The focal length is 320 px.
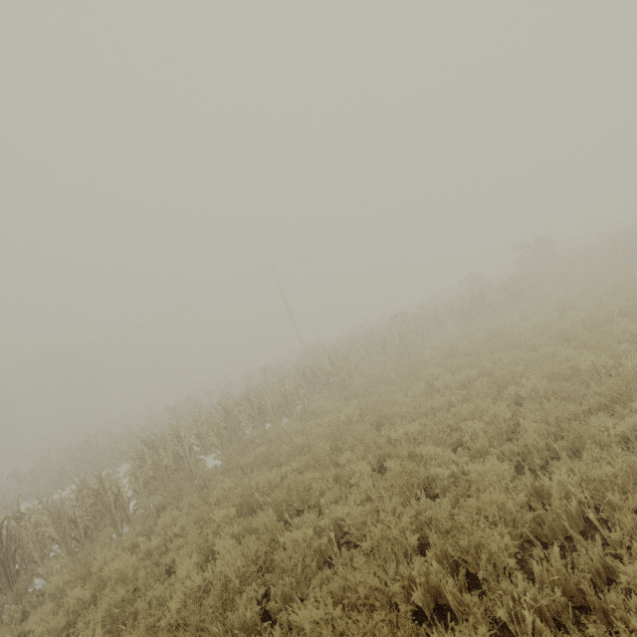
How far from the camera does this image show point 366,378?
1405cm

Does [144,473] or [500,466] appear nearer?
[500,466]

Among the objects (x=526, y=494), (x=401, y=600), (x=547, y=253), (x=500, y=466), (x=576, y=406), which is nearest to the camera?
(x=401, y=600)

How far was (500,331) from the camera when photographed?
39.5ft

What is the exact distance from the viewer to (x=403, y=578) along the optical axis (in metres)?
3.49

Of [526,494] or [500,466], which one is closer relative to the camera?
[526,494]

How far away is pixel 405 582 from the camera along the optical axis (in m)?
3.48

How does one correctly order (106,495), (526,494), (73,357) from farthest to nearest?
1. (73,357)
2. (106,495)
3. (526,494)

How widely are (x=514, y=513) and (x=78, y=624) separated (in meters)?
6.39

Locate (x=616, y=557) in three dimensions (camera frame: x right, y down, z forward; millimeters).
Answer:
(2969, 2384, 3172)

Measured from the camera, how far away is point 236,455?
9.25 meters

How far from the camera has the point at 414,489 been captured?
16.4 ft

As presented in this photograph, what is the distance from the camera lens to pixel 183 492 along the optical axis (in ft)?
27.8

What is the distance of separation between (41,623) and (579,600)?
7.23m

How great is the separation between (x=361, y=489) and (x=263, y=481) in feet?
8.39

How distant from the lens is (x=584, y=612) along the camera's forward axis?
111 inches

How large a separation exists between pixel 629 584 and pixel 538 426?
2915 millimetres

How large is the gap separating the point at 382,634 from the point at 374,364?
12895 mm

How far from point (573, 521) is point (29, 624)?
8284 millimetres

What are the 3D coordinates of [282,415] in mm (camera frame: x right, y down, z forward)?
(-1417, 3785, 12422)

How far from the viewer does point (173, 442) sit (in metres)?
10.6
